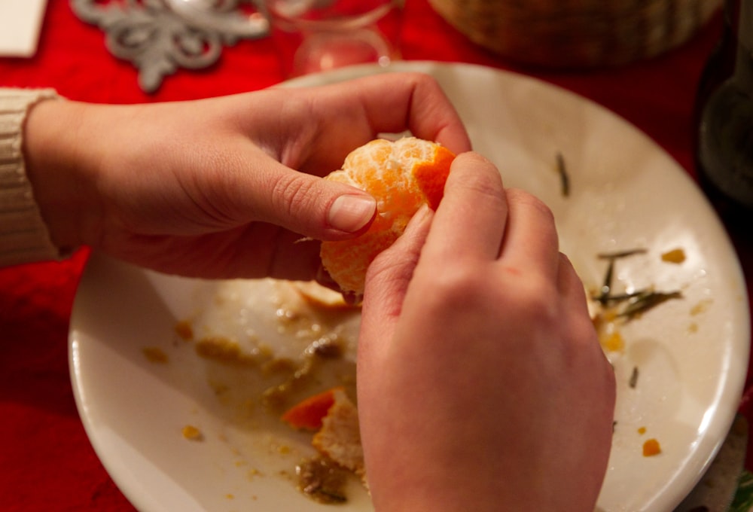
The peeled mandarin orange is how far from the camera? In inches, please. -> 13.1 in, roughly.
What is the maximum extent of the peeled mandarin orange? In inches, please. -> It's 2.0 in long.
